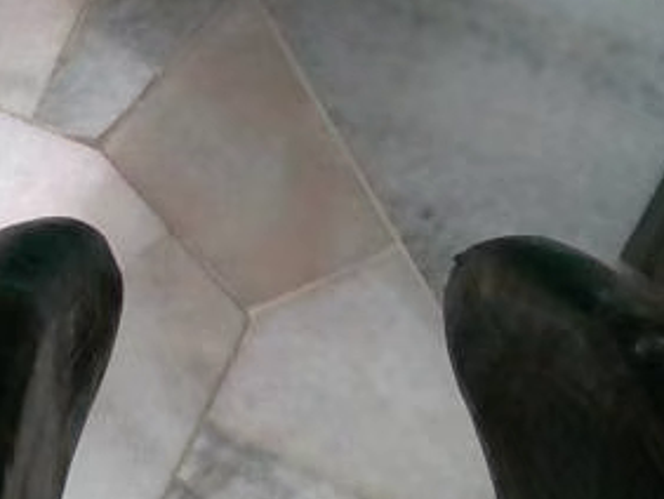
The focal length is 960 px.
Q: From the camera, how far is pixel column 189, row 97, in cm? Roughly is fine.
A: I'd estimate 63 cm.
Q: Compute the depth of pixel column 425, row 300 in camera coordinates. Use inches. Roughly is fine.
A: Somewhere near 26 in.
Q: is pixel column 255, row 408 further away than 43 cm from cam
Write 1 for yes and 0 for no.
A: 1
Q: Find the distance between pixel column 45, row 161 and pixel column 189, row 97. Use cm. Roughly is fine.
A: The distance is about 11 cm.
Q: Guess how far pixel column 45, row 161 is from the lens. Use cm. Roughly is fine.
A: About 61 cm.
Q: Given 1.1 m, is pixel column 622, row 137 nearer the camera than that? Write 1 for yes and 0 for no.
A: 1
